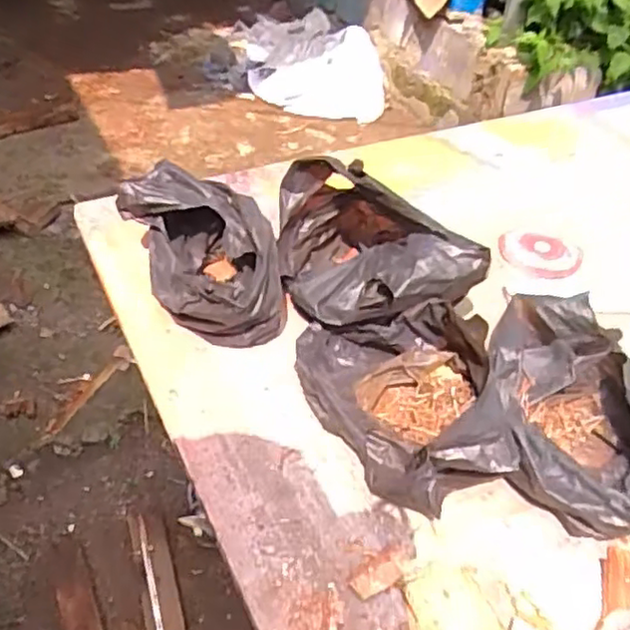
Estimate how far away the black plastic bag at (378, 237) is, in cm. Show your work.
Opposite edges: (278, 251), (490, 251)
True size ≈ 20.6 cm
Size in pixels = 490 − 278 = 212 px
Focal length ≈ 660 px
Depth = focal length × true size ÷ size in pixels = 660 × 20.6 ÷ 212 = 64.1 cm
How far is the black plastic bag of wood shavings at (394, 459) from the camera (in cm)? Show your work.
Opposite edges: (384, 325), (432, 519)
True size ≈ 16.5 cm
Size in pixels = √((432 − 384)² + (519 − 325)²) = 200 px
Depth = focal length × true size ÷ size in pixels = 660 × 16.5 ÷ 200 = 54.5 cm
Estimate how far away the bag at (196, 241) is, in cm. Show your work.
Opposite edges: (165, 159), (243, 348)
True size ≈ 19.9 cm
Size in pixels = √((243 − 165)² + (348 − 159)²) = 204 px
Depth = focal length × true size ÷ size in pixels = 660 × 19.9 ÷ 204 = 64.4 cm
